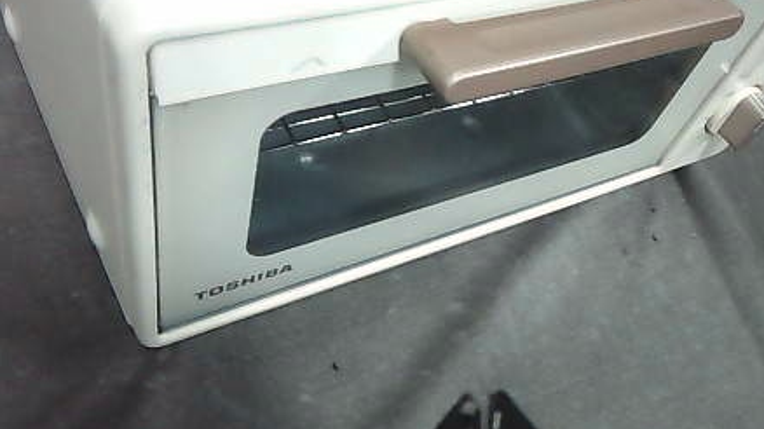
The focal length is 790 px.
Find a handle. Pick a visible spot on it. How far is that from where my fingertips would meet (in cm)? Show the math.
Where the fingertips would meet: at (492, 418), depth ≈ 12.3 cm
Handle: at (510, 53), depth ≈ 25.0 cm
Ahead = object depth − fingertip depth = 25.0 − 12.3 = 12.7 cm
Right of the fingertips ≈ 0.7 cm
Down from the fingertips ≈ -8.5 cm
Total distance = √(ahead² + right² + down²) = √(12.7² + 0.7² + (-8.5)²) = 15.3 cm
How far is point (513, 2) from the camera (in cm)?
26.1
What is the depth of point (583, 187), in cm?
46.6
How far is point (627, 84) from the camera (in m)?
0.43
